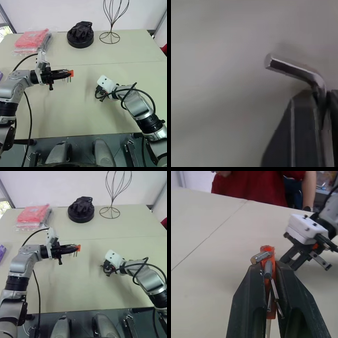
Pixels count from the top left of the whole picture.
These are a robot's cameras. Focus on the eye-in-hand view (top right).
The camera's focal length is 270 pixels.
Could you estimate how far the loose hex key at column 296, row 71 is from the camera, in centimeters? Depth: 9.5 cm.
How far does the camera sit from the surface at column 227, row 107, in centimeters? Roughly 10.1 cm from the viewpoint.
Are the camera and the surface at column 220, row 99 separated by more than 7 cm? yes
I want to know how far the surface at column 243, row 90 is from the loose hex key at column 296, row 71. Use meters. Estimated: 0.021 m.
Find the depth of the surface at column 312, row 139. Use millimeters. It's about 66 mm away.
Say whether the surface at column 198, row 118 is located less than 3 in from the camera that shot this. no
